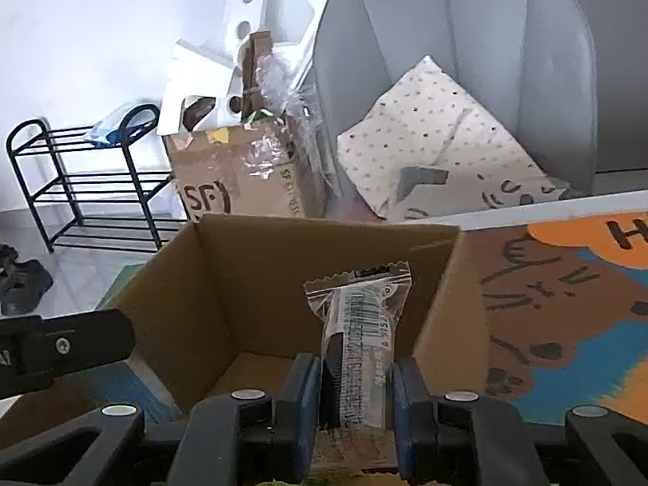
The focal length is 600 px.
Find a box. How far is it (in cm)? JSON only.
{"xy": [239, 169], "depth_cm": 175.1}
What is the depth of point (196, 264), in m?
0.33
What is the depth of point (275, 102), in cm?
171.5
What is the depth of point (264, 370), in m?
0.35
